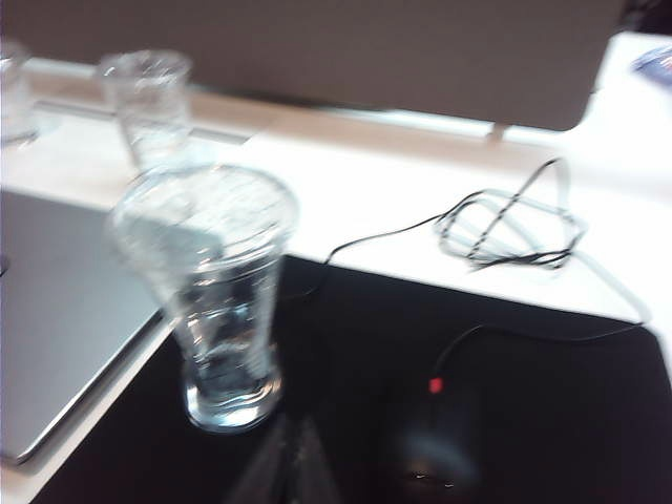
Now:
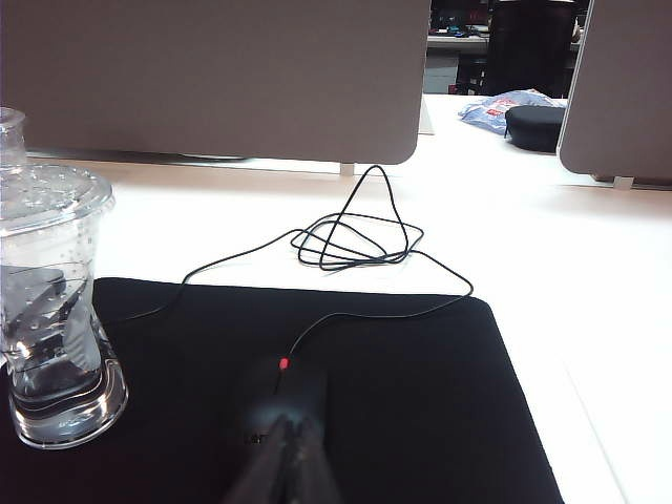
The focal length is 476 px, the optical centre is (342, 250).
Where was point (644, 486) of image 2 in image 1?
out of view
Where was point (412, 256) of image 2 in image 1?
[571, 260]
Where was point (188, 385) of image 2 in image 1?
[339, 386]
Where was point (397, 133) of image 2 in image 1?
[565, 99]
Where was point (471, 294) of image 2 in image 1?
[644, 324]
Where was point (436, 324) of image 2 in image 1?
[601, 357]
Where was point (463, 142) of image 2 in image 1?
[635, 104]
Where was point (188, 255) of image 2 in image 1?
[332, 227]
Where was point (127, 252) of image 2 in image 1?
hidden
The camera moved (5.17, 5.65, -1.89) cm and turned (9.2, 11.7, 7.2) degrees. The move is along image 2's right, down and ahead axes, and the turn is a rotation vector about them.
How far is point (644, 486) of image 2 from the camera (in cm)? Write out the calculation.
In image 1: out of view, so can't triangulate
Estimated depth ≈ 26.4 cm
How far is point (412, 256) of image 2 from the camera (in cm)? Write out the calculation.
In image 1: (571, 260)
Lens distortion: small
Without the rotation = (571, 260) rotated by (-9.2, -11.7, -7.2) degrees = (467, 313)
Disparity in y = 313 − 256 = 57 px
Pixels from centre = 313 − 250 = 63 px
Depth = (focal length × move down − pixels from centre × move ahead) / disparity = (476 × 5.65 − 63 × (-1.89)) / 57 = (2689.4 − (-119.07)) / 57 = 2808.47 / 57 = 49.3 cm
